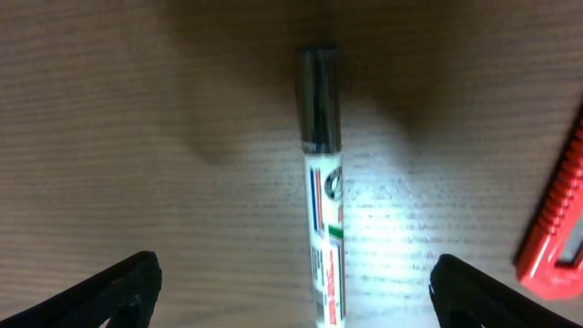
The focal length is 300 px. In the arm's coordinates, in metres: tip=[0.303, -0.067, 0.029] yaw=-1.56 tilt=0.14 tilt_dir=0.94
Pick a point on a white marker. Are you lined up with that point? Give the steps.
White marker: pixel (324, 227)
Going straight down, the gripper lands at: (301, 207)
Gap right in the image ≈ 0.011 m
Gap up in the image ≈ 0.001 m
Image right, in the arm's axes = (cos(yaw), sin(yaw)) = (cos(-1.56), sin(-1.56)) = (0.011, -1.000)
Image up, in the arm's axes = (-sin(yaw), cos(yaw)) = (1.000, 0.011)
Move = gap right × image right + gap up × image up = 0.011 × (0.011, -1.000) + 0.001 × (1.000, 0.011) = (0.001, -0.011) m
Goal = tip + move = (0.303, -0.067) + (0.001, -0.011) = (0.304, -0.078) m
Distance to move = √(0.001² + (-0.011)²) = 0.011 m
Lined up (within 0.02 m)? 0.011 < 0.02, so yes
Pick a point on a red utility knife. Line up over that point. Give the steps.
Red utility knife: pixel (556, 238)
Going straight down, the gripper lands at: (301, 207)
Gap right in the image ≈ 0.101 m
Gap up in the image ≈ -0.001 m
Image right, in the arm's axes = (cos(yaw), sin(yaw)) = (cos(-1.56), sin(-1.56)) = (0.011, -1.000)
Image up, in the arm's axes = (-sin(yaw), cos(yaw)) = (1.000, 0.011)
Move = gap right × image right + gap up × image up = 0.101 × (0.011, -1.000) + (-0.001) × (1.000, 0.011) = (0.000, -0.101) m
Goal = tip + move = (0.303, -0.067) + (0.000, -0.101) = (0.303, -0.168) m
Distance to move = √(0.000² + (-0.101)²) = 0.101 m
Lined up before moving (within 0.02 m)? 0.101 ≥ 0.02, so no
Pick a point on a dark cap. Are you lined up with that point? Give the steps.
Dark cap: pixel (318, 96)
Going straight down, the gripper lands at: (301, 207)
Gap right in the image ≈ 0.007 m
Gap up in the image ≈ 0.051 m
Image right, in the arm's axes = (cos(yaw), sin(yaw)) = (cos(-1.56), sin(-1.56)) = (0.011, -1.000)
Image up, in the arm's axes = (-sin(yaw), cos(yaw)) = (1.000, 0.011)
Move = gap right × image right + gap up × image up = 0.007 × (0.011, -1.000) + 0.051 × (1.000, 0.011) = (0.051, -0.006) m
Goal = tip + move = (0.303, -0.067) + (0.051, -0.006) = (0.354, -0.073) m
Distance to move = √(0.051² + (-0.006)²) = 0.051 m
Lined up (within 0.02 m)? 0.051 ≥ 0.02, so no
